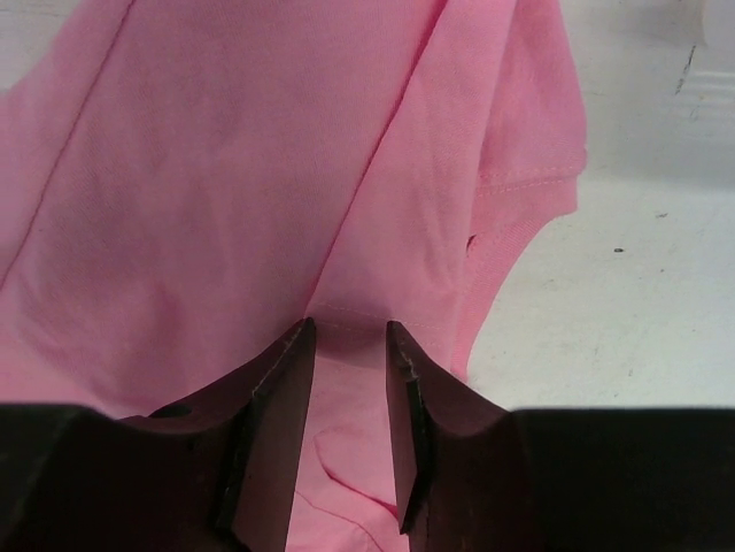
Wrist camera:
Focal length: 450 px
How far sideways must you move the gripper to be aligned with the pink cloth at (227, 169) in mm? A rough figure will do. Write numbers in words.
Left: thirty-six millimetres.
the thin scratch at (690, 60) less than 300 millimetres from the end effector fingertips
Yep.
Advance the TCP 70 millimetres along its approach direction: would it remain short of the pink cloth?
Nope.
